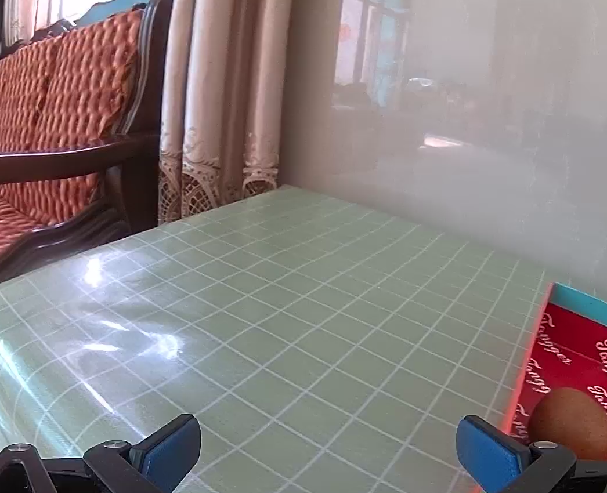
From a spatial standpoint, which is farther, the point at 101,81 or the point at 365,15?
the point at 101,81

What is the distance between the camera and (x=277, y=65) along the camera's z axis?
0.684 metres

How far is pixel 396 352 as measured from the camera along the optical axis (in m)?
0.321

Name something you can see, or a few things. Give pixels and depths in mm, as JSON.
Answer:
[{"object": "wooden sofa", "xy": [11, 158], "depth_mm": 553}, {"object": "kiwi", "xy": [574, 422], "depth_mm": 199}, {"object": "green checked tablecloth", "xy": [272, 333], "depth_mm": 329}]

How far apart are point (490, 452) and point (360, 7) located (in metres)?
0.698

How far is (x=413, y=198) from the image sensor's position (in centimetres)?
66.1

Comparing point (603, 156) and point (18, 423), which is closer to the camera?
point (18, 423)

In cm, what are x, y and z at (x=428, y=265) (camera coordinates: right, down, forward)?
(14.2, 2.0, 48.3)

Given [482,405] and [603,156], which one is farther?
[603,156]

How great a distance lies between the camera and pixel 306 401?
26.4 centimetres

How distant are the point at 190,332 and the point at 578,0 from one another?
62.6 cm

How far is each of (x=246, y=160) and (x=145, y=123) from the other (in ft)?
0.748

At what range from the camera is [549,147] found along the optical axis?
20.49 inches

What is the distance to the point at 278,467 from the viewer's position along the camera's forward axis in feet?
0.691

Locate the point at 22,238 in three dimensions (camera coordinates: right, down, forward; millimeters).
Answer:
(-512, -36, 677)

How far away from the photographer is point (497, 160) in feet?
1.870

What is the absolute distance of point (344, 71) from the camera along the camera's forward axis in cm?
67.8

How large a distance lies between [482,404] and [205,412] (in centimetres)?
19.0
